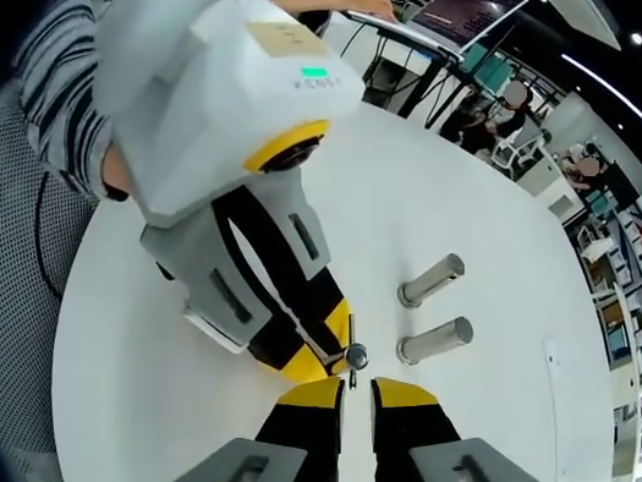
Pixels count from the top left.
When you look at this photo, can you tell me which of the two, the point at (x=554, y=173) or the point at (x=223, y=322), is positioned farther away from the camera that took it?
=> The point at (x=554, y=173).
What's the depth to the point at (x=362, y=471)?
=> 12.4 centimeters.
Can you tell me whether the point at (x=432, y=363) or the point at (x=492, y=225) is closer to the camera?
=> The point at (x=432, y=363).
